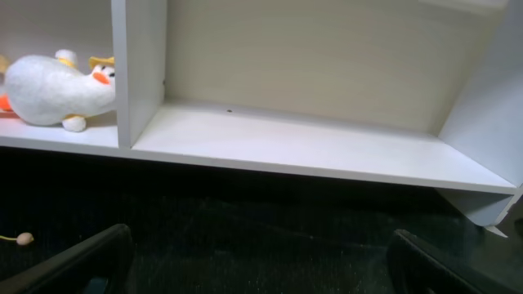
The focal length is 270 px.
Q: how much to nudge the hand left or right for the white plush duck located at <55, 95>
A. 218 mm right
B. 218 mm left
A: B
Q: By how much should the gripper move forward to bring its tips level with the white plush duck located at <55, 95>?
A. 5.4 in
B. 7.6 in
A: B
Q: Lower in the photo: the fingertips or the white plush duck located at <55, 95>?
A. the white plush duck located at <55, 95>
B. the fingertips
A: B
